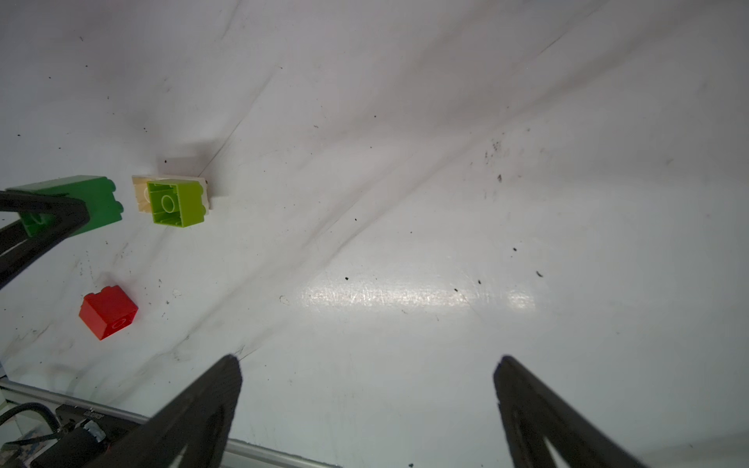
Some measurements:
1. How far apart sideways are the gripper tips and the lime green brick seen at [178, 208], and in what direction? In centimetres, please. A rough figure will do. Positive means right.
-15
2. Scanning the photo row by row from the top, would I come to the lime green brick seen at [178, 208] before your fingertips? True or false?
true
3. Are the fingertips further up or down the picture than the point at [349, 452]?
up
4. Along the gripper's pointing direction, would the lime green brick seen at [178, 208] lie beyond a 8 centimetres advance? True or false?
true
